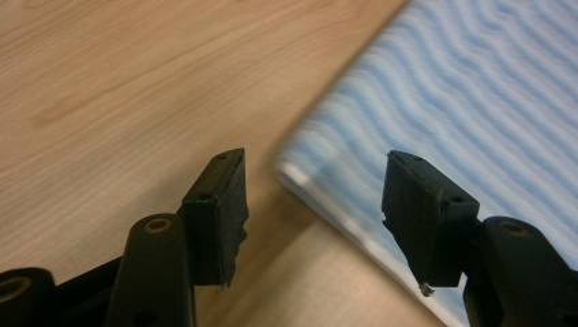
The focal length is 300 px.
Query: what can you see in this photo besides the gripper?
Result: a blue and white striped cloth on a table
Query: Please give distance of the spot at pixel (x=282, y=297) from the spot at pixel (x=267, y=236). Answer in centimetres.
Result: approximately 2.8 cm
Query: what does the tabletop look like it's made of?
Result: light wood or wood laminate
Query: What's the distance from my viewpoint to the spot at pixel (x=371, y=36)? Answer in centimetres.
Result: approximately 17.6 cm
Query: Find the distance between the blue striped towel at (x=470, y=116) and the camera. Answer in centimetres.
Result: approximately 16.4 cm
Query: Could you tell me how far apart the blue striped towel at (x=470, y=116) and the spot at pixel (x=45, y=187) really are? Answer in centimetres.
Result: approximately 21.5 cm
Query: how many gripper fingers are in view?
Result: two
